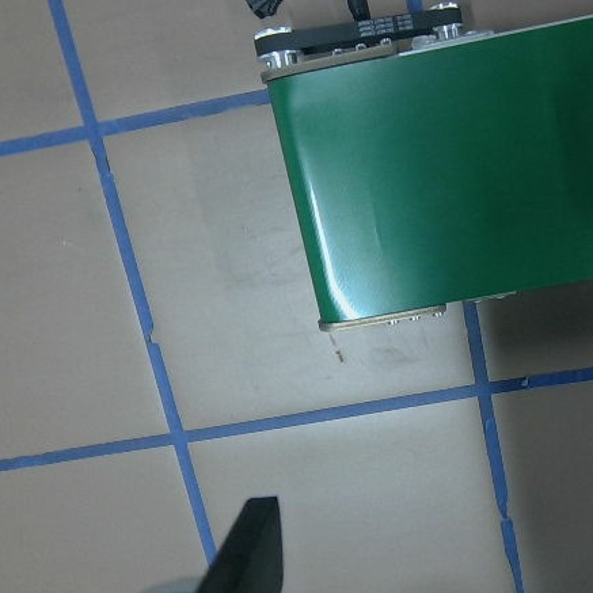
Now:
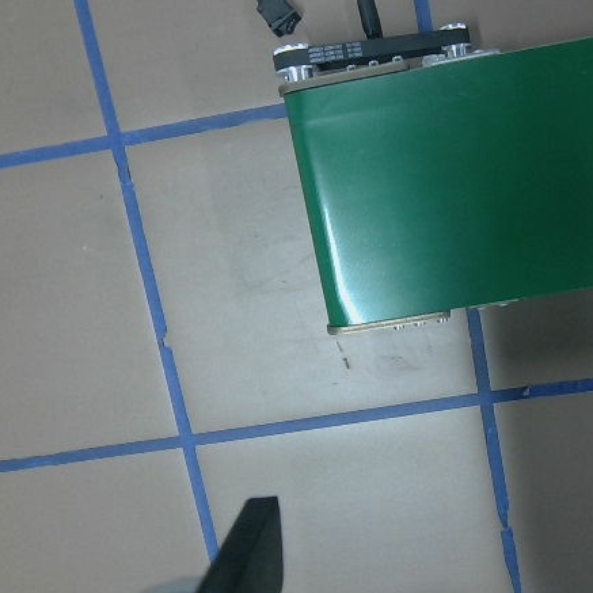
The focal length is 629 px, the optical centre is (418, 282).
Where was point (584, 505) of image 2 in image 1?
[584, 495]
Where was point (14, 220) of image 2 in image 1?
out of view
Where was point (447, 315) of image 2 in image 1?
[442, 309]
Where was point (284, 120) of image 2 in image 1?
[268, 106]
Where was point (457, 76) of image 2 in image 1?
[449, 59]
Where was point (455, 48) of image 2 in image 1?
[446, 28]
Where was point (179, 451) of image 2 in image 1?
[171, 448]
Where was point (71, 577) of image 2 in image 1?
[65, 576]
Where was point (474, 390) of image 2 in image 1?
[471, 381]
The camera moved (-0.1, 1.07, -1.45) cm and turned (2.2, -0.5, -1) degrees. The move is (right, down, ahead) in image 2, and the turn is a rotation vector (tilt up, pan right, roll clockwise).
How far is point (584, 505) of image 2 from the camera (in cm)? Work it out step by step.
In image 1: (584, 495)
Lens distortion: small
Corrected for the turn = (584, 495) rotated by (-2.2, 0.5, 1) degrees = (588, 526)
Parallax in y = 526 - 505 = 21 px
Pixels from centre = 526 - 282 = 244 px
Depth = (focal length · move down - pixels from centre · move ahead) / parallax = (629 · 1.07 - 244 · (-1.45)) / 21 = (673.03 - (-353.8)) / 21 = 1026.83 / 21 = 48.9 cm
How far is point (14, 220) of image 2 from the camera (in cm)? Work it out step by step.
In image 1: out of view, so can't triangulate
Depth by eye ≈ 47.7 cm
